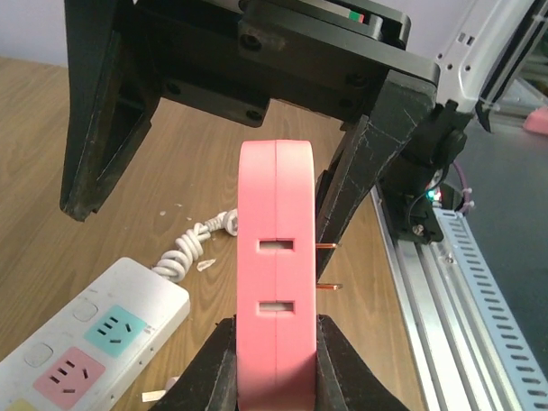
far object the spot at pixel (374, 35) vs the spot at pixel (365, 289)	the spot at pixel (365, 289)
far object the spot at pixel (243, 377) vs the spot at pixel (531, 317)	the spot at pixel (531, 317)
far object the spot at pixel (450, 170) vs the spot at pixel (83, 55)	the spot at pixel (450, 170)
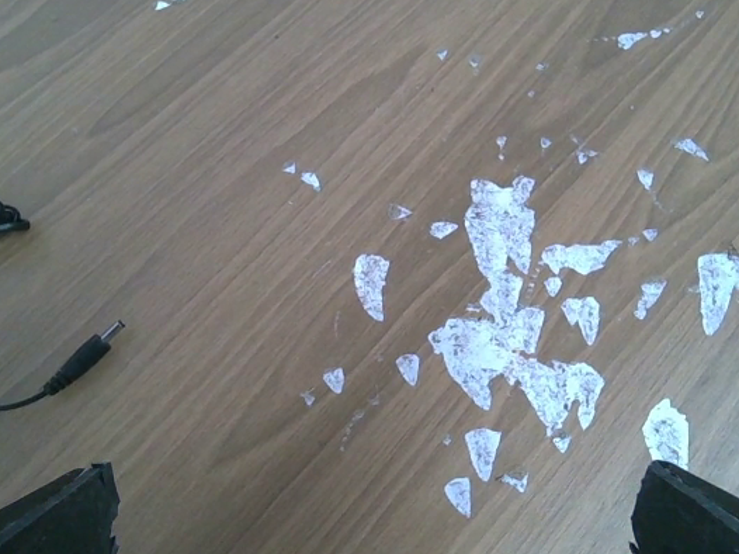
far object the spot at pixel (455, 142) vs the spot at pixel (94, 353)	the spot at pixel (455, 142)
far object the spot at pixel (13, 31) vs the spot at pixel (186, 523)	the spot at pixel (13, 31)
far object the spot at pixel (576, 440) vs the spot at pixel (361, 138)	the spot at pixel (361, 138)
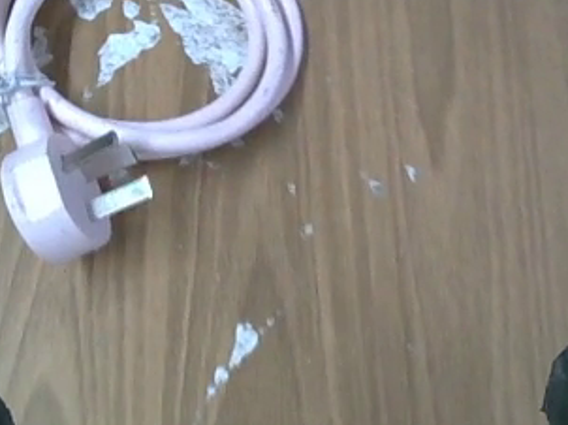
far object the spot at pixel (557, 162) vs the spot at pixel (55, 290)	the spot at pixel (557, 162)
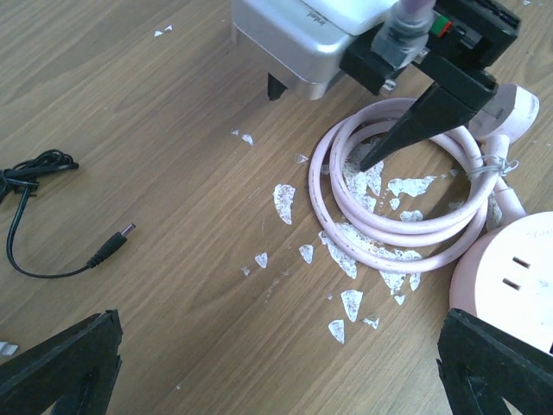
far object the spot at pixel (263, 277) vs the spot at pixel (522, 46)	the spot at pixel (522, 46)
